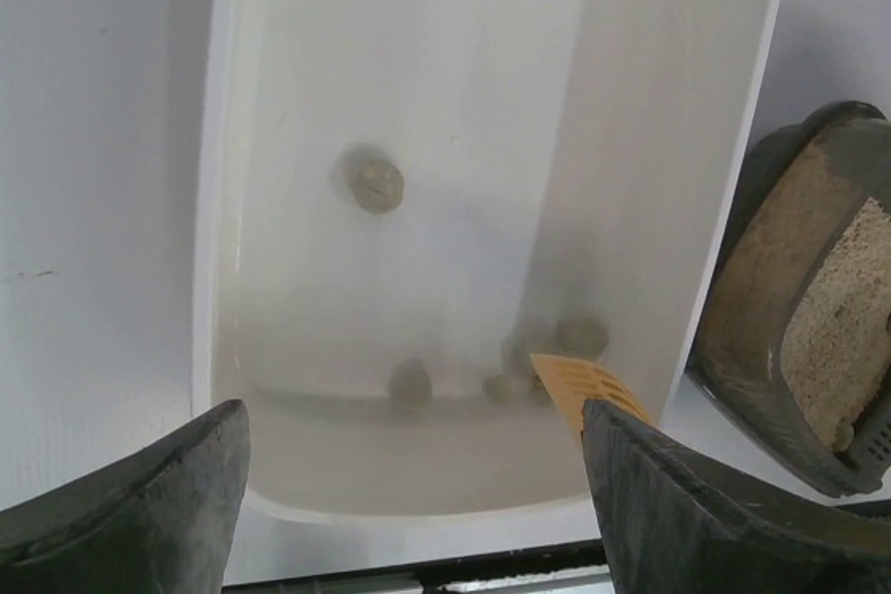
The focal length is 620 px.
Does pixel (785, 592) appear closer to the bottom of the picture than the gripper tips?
Yes.
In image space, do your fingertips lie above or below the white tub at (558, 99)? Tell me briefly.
The fingertips appear below the white tub at (558, 99) in the frame.
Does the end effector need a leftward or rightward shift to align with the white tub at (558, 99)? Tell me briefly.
Right, as far as I can tell.
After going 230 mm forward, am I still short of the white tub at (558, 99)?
yes
